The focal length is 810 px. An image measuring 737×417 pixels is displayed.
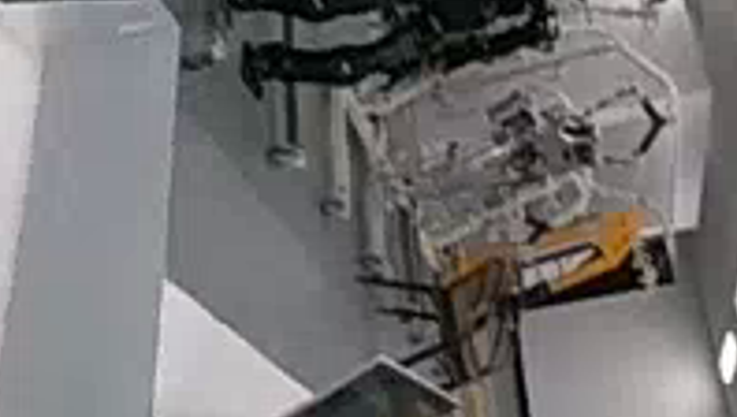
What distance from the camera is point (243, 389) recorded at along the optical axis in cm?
97.2

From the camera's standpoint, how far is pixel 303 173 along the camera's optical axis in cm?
373.9

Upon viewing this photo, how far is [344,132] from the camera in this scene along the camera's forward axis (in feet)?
13.899

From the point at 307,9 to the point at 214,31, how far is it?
12.52 inches

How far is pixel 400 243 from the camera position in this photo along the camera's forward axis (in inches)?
195.41

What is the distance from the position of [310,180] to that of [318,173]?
0.151 meters

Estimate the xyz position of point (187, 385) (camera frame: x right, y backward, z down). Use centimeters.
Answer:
(-17.7, -84.9, 17.9)

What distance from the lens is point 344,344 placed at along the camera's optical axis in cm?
375.7

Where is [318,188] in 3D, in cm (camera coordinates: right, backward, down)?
(-21.3, -391.2, -8.8)

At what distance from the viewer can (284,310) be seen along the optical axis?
3176mm

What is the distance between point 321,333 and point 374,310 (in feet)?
2.739

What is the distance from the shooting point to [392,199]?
190.72 inches

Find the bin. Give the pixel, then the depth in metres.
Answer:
(76, 303), 0.455 metres

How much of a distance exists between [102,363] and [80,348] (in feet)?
0.055

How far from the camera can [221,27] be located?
2.963 meters
